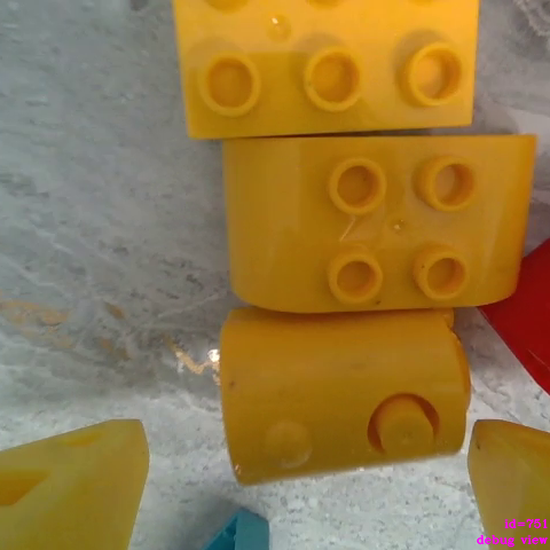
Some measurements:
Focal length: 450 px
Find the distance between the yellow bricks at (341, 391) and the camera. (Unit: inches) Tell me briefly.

About 3.1 inches from the camera.

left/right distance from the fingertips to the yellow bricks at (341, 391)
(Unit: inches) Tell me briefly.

Something like 0.2 inches right.

